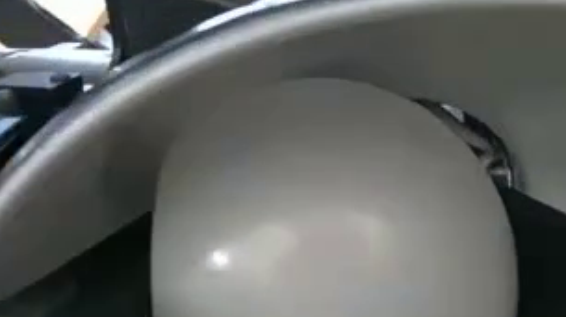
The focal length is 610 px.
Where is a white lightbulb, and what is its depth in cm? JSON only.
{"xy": [329, 243], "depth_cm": 7.4}
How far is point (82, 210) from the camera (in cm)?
8.7
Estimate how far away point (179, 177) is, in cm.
8.3
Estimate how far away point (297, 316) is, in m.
0.07
